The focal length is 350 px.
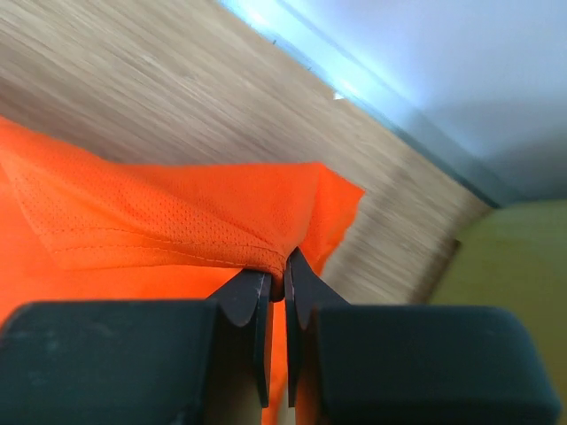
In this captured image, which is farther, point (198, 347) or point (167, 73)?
point (167, 73)

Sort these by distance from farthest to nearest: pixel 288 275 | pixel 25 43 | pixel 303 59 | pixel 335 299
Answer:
pixel 303 59 → pixel 25 43 → pixel 288 275 → pixel 335 299

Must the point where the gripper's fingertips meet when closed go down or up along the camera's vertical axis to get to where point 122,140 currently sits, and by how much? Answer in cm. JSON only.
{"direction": "up", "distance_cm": 6.1}

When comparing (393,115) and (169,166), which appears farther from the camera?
(393,115)

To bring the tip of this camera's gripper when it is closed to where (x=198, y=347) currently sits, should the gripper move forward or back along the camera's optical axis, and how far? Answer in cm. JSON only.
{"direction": "back", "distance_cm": 11.2}

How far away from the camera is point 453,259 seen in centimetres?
25.9

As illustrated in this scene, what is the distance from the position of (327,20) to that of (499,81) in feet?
0.399

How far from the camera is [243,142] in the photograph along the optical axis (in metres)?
0.226

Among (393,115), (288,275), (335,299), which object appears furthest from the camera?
(393,115)

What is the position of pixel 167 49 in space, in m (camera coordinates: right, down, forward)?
(-0.072, -0.100, 0.211)

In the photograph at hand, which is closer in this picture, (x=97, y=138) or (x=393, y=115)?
(x=97, y=138)

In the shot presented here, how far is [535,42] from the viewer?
184mm

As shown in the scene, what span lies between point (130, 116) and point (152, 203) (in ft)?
0.364

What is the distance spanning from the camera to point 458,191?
28.0 cm

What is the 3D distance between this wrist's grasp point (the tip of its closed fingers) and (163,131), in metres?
0.116

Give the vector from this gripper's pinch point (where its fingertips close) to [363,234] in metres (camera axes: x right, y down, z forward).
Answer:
(0.060, -0.002, 0.105)

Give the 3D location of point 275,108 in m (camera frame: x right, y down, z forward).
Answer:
(-0.006, -0.070, 0.233)

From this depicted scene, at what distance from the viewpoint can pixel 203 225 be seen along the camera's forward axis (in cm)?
11.7

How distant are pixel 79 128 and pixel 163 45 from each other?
71 mm

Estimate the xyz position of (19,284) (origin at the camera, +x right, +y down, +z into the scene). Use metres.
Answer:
(-0.143, 0.039, 0.185)

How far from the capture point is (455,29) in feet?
0.659

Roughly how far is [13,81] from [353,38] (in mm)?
214

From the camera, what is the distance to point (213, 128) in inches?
8.68

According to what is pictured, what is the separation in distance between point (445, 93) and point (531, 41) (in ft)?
0.231

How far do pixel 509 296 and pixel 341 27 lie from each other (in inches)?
8.09

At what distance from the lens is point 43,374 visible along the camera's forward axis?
0.031 meters

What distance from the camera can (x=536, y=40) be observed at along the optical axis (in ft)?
0.599
